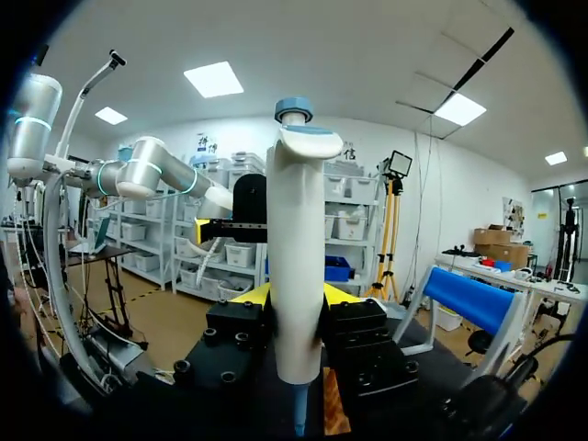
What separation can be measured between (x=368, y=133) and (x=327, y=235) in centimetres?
165.1

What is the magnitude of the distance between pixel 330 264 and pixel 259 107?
2.277 meters

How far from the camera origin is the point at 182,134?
2658mm

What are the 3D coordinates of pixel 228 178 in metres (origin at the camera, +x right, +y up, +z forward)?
(-0.793, 0.414, 2.083)

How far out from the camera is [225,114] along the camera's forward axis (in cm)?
256.2

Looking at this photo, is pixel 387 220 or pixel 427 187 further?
pixel 427 187

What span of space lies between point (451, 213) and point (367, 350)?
3286 mm

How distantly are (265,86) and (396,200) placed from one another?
202.0 cm

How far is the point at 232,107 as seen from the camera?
93.88 inches

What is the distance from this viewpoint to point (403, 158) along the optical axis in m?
1.609

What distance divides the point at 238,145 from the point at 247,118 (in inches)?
17.93

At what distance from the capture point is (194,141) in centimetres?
263.2

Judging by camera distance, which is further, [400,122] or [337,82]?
[400,122]

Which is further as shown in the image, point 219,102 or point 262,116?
point 262,116

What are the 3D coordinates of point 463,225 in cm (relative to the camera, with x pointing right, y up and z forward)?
(269.6, -17.2, 229.9)

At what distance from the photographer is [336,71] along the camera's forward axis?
1544 mm

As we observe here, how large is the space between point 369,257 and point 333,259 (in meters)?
0.442

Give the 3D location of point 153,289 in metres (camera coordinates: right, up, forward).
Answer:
(-1.922, -0.998, 1.913)

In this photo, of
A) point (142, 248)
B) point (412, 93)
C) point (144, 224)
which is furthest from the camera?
point (144, 224)

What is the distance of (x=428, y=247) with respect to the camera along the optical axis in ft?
7.667

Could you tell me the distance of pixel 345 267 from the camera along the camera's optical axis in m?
1.803

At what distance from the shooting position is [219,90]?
189.8 cm

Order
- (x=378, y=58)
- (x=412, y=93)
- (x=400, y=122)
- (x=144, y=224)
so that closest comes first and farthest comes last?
(x=378, y=58) < (x=412, y=93) < (x=400, y=122) < (x=144, y=224)
